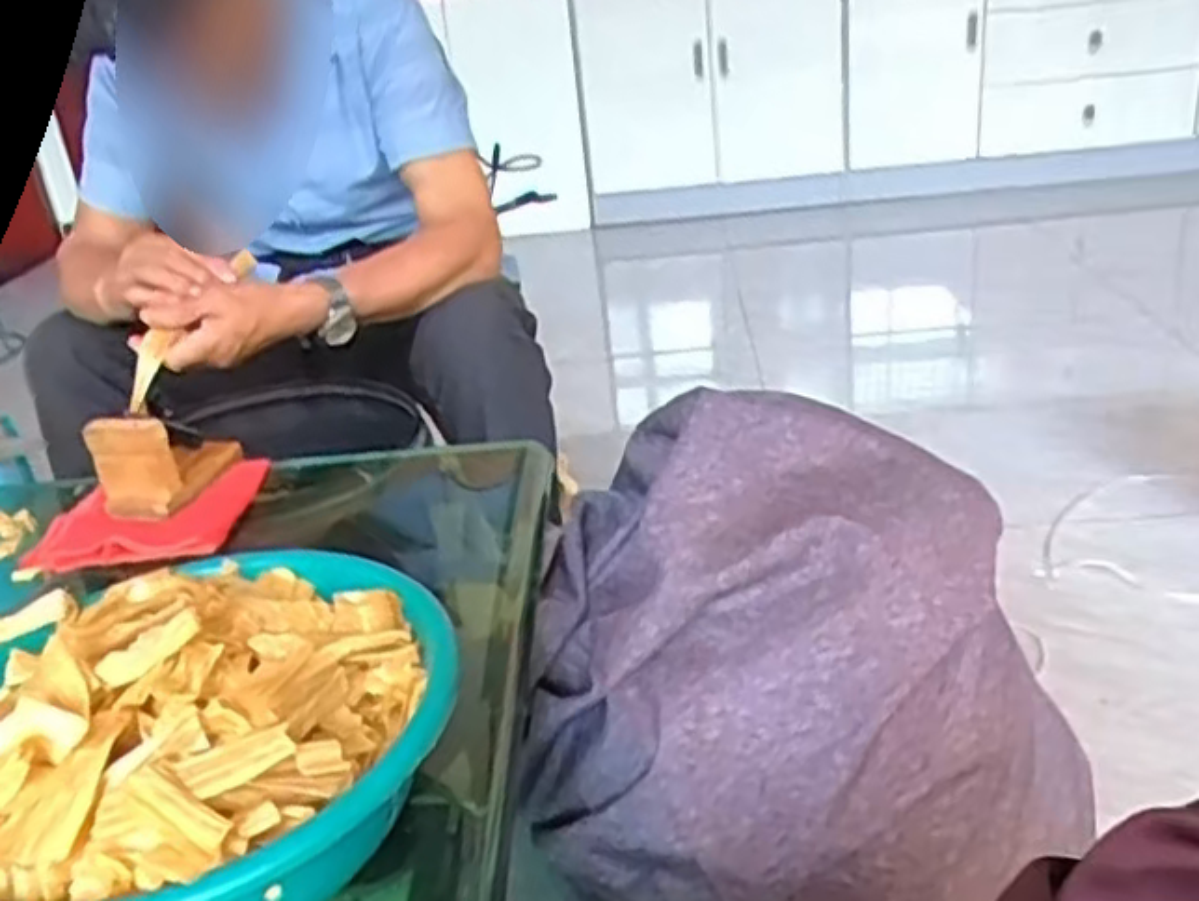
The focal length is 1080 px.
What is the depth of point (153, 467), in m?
0.87
